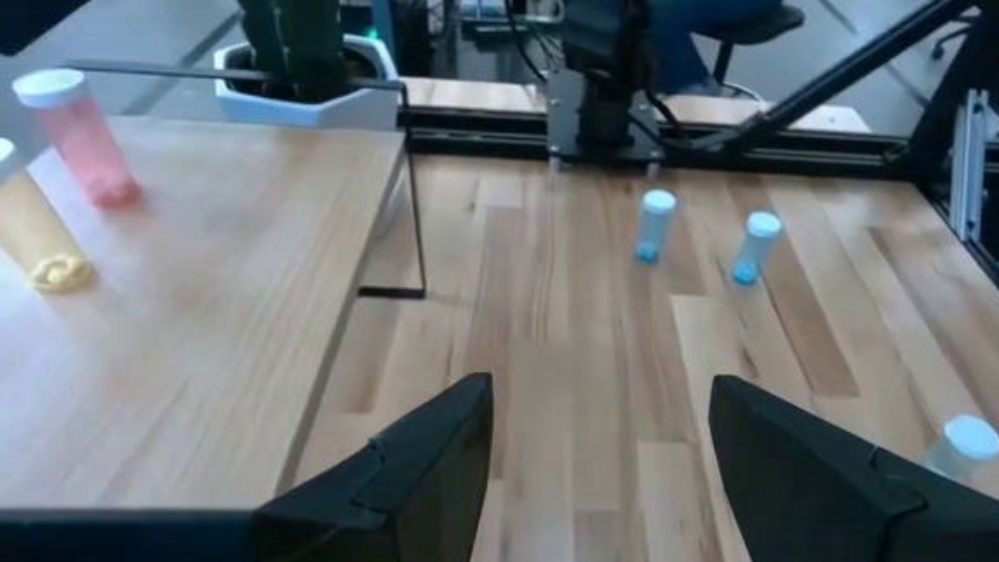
> Should the yellow medicine bottle at 37,239 be moved right or left so that it lands in the horizontal middle of the photo?
Right.
> In this image, should the gripper shift left or right to narrow the gap between itself and the white cap at 47,87?
Left.
> In the image, should the yellow medicine bottle at 37,239 move up or down to reach the white cap at 47,87?
Up.
> Does a forward move of 200 millimetres take the gripper's fingertips past the white cap at 47,87?
Yes.
